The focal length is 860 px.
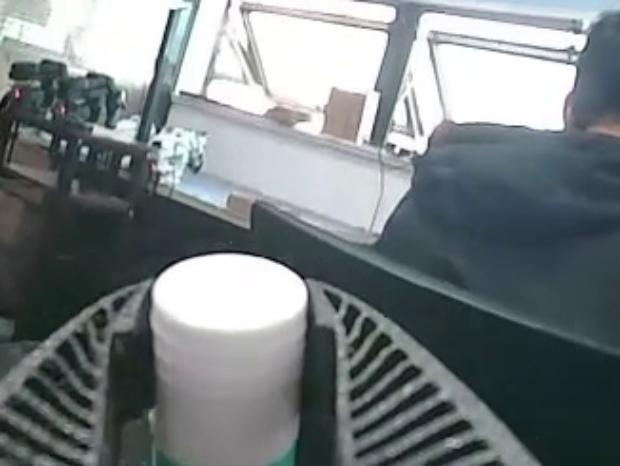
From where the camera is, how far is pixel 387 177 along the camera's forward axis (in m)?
2.75

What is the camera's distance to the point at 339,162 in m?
2.86

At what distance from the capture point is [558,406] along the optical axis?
0.73 metres

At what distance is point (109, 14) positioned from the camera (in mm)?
2959

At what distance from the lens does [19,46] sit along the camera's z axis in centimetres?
278.7

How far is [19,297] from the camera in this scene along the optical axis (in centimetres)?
218.3

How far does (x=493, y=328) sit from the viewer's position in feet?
2.42
